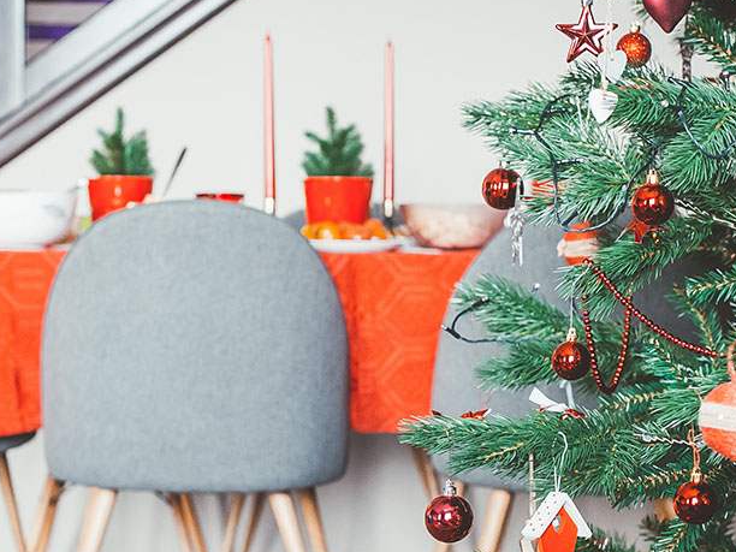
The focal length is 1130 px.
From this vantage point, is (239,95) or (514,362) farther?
(239,95)

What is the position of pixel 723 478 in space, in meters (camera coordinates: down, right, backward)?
(0.18, 0.31, -0.99)

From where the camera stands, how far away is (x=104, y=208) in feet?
6.28

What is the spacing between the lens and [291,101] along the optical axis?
102 inches

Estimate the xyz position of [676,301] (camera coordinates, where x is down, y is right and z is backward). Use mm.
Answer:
(23, 285, -1042)

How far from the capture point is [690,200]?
3.20 ft

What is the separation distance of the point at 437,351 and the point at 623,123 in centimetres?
72

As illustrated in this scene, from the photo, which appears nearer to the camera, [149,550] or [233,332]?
[233,332]

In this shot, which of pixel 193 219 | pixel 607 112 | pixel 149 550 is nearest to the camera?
pixel 607 112

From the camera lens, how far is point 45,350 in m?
1.57

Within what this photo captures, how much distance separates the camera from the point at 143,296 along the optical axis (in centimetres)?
150

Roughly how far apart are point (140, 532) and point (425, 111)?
1165 millimetres

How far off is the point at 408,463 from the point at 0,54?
1320mm

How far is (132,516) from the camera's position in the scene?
2.58 metres

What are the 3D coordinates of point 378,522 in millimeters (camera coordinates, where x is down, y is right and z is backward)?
(569, 24, -2594)

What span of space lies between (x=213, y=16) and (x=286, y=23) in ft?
0.56

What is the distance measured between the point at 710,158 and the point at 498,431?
0.91 ft

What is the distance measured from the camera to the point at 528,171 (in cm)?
101

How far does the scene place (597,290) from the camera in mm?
1025

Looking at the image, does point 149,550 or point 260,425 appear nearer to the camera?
point 260,425

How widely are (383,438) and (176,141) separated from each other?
0.83 metres

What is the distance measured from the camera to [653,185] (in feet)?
2.96

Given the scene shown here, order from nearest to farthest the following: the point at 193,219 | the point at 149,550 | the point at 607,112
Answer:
the point at 607,112 < the point at 193,219 < the point at 149,550
